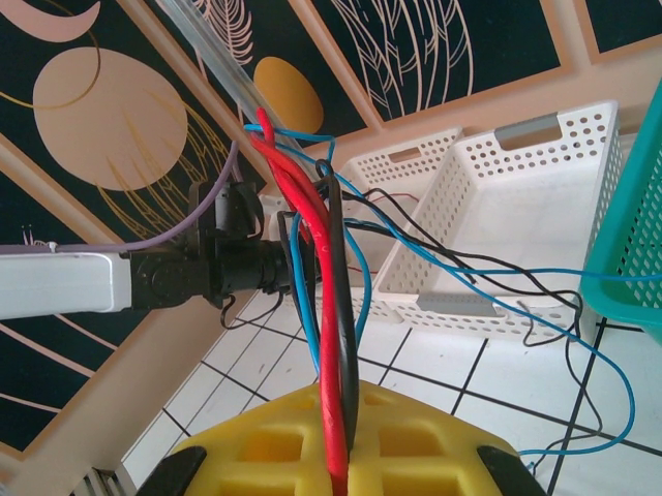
Q1. How far back from the lens is the surface at 553,313?
a. 49.7 cm b. 15.8 cm c. 23.1 cm d. 33.9 cm
A1. d. 33.9 cm

Q2. At what distance from the camera does the surface at 152,287 appear?
a. 24.1 cm b. 62.1 cm c. 38.7 cm d. 99.7 cm
A2. c. 38.7 cm

Q3. Find the distance between the surface at 240,308 and the camera.
a. 81.2 cm b. 48.9 cm c. 29.4 cm
A3. a. 81.2 cm

Q4. Quick one: depth of the surface at 224,14?
a. 121.8 cm b. 76.4 cm
A4. b. 76.4 cm

Q5. distance from camera to the surface at 467,289?
a. 34.5 cm b. 69.5 cm c. 98.5 cm d. 49.0 cm
A5. d. 49.0 cm

Q6. From this vantage point, how far off is the surface at 212,370?
a. 47.8 cm b. 21.8 cm c. 32.3 cm d. 70.8 cm
A6. d. 70.8 cm

